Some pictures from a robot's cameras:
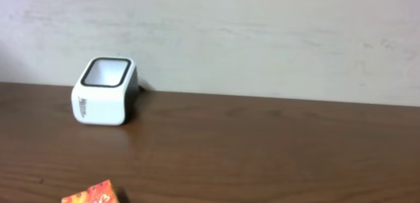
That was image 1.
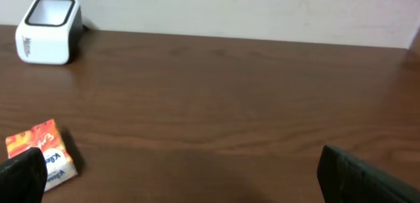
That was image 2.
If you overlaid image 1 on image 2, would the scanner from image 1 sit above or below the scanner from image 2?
below

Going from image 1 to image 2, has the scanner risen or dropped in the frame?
risen

